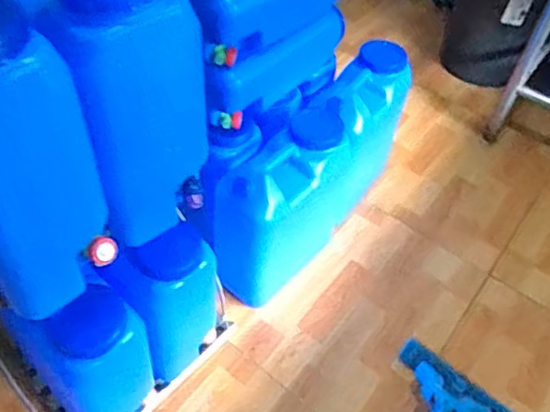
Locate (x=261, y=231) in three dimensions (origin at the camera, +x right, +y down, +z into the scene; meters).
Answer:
(-0.032, 0.057, 1.308)

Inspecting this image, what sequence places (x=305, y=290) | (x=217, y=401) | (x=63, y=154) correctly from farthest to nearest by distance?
1. (x=305, y=290)
2. (x=217, y=401)
3. (x=63, y=154)

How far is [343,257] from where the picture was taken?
1.678 m

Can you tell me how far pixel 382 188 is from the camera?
1912mm

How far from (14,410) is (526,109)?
6.680 feet

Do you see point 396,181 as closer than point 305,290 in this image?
No

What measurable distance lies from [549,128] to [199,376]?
5.384 ft

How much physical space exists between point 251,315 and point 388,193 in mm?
671

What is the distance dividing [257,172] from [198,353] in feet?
1.565

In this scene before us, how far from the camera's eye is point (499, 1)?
83.84 inches

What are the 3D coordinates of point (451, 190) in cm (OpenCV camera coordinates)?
(60.0, -5.5, 199.8)

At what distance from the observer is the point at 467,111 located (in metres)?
2.239

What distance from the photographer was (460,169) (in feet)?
6.796

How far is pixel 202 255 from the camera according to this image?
105.2cm

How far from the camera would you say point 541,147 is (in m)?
2.176

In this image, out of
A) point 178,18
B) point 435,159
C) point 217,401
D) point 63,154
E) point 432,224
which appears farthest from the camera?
point 435,159

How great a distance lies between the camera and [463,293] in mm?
1679

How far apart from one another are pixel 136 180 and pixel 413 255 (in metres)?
1.138

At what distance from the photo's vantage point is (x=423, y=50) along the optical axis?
258.3 centimetres

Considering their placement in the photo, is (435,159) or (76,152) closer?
(76,152)

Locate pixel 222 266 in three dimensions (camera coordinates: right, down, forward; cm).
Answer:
(-12.9, 14.7, 137.5)

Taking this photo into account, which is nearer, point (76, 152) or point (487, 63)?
point (76, 152)

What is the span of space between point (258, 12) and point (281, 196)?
0.396 m
